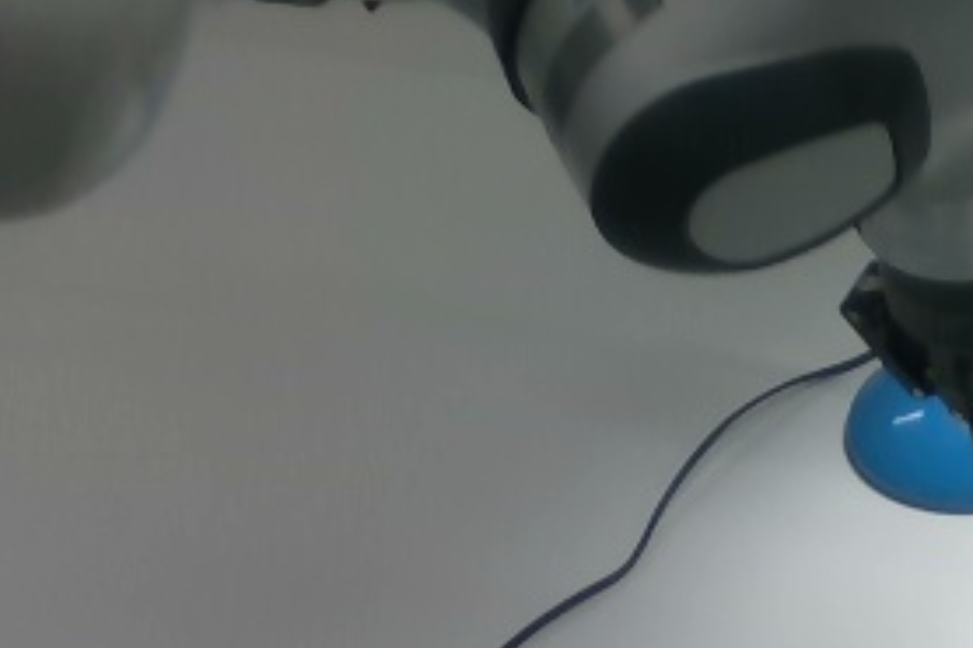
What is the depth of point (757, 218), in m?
0.667
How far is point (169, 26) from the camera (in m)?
0.560
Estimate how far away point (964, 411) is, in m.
0.888
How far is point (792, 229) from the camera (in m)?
0.676
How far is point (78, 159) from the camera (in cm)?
54.8
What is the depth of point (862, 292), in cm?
87.6
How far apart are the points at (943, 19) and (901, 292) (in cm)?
16.2
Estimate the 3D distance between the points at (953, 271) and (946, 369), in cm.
11.3
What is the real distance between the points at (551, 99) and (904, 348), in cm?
25.7
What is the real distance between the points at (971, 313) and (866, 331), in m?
0.106
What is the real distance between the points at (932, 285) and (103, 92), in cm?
33.1
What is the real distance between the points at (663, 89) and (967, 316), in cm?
19.2
